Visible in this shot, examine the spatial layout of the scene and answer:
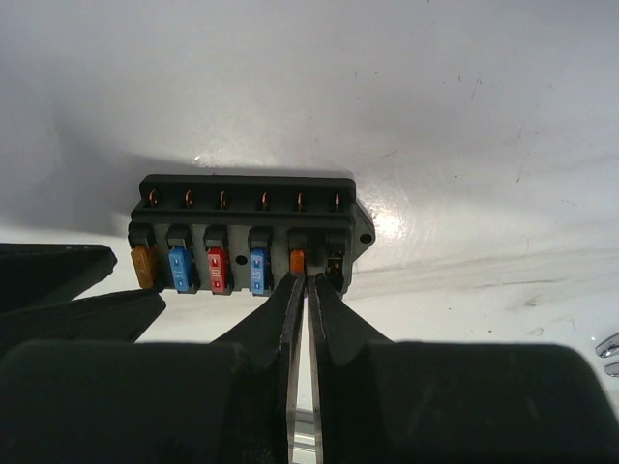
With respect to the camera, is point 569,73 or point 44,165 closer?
point 569,73

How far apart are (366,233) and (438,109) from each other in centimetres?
6.0

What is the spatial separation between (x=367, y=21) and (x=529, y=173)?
90mm

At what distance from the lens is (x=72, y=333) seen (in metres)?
0.131

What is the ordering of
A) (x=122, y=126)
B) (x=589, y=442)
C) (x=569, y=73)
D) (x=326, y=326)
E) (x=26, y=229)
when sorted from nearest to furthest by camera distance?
1. (x=589, y=442)
2. (x=326, y=326)
3. (x=569, y=73)
4. (x=122, y=126)
5. (x=26, y=229)

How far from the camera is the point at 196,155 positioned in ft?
0.536

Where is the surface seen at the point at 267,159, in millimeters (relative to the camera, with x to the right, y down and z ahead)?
(-19, -32, 162)

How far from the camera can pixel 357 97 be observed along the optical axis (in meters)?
0.145

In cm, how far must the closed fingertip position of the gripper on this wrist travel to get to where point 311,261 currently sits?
1.0

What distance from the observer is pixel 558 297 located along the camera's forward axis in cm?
19.2

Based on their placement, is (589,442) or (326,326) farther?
(326,326)

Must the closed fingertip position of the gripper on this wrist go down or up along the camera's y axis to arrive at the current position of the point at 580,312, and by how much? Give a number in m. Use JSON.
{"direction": "down", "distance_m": 0.023}

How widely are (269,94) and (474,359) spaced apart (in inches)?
5.32

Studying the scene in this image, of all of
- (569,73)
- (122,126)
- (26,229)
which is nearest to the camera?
(569,73)

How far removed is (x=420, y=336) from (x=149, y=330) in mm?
160

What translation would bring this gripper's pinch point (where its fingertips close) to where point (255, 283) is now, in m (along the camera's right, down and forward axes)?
(-0.017, 0.002, 0.006)

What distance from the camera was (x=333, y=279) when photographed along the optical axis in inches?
6.18

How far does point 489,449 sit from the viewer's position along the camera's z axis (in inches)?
1.12

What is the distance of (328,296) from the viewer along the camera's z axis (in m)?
0.113

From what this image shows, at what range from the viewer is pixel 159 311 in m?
0.164

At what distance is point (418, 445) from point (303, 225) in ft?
0.396

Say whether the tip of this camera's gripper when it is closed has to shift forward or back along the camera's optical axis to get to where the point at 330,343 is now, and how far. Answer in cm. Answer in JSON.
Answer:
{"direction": "back", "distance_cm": 7.0}

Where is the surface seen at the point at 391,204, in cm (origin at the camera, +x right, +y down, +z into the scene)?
(3.5, -1.3, 17.0)

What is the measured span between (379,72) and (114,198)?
132 mm

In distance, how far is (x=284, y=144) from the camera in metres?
0.158

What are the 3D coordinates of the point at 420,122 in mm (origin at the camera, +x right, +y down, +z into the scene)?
(42, -44, 149)

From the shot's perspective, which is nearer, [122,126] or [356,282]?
[122,126]
